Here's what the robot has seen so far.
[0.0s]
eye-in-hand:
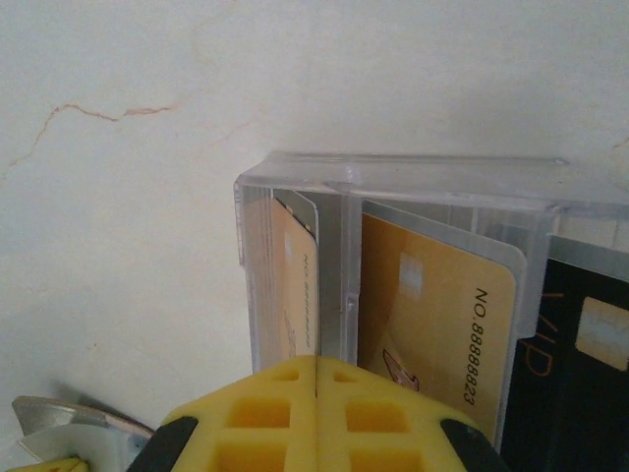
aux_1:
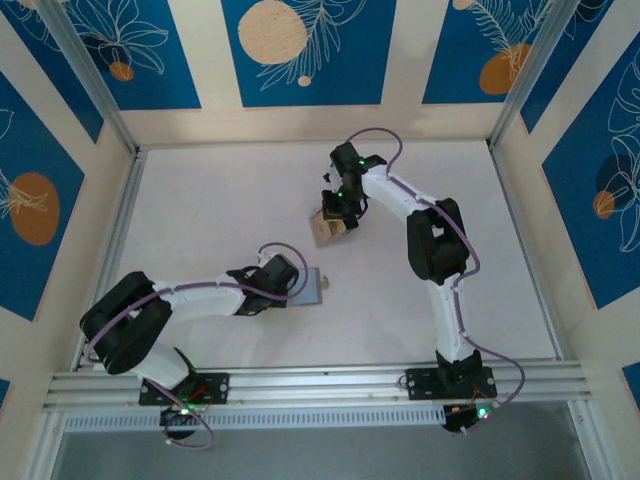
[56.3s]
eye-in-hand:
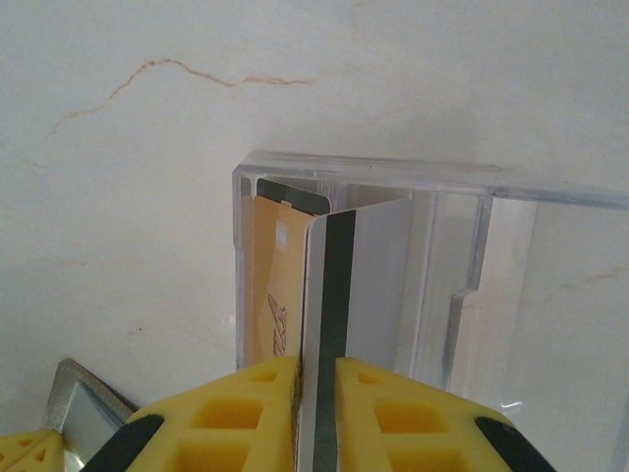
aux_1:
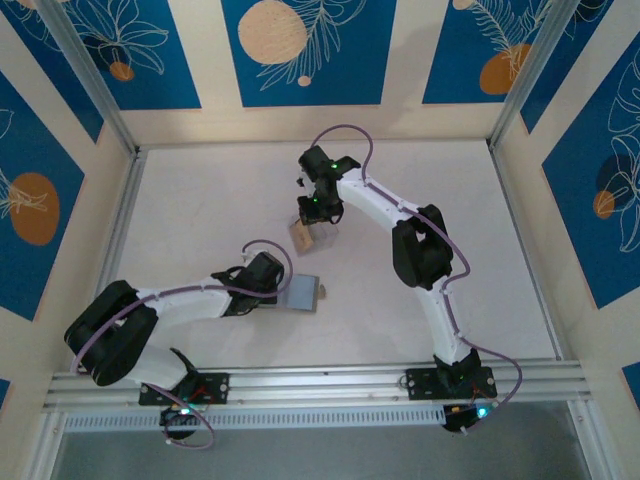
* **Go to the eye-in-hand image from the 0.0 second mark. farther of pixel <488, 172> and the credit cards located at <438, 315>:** Pixel <488, 172>.
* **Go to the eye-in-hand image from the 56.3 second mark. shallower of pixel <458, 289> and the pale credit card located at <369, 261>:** The pale credit card located at <369, 261>.
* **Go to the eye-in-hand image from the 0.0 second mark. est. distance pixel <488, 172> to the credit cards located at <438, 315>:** 2 inches.
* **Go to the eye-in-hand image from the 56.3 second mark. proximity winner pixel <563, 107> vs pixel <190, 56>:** Pixel <563, 107>.
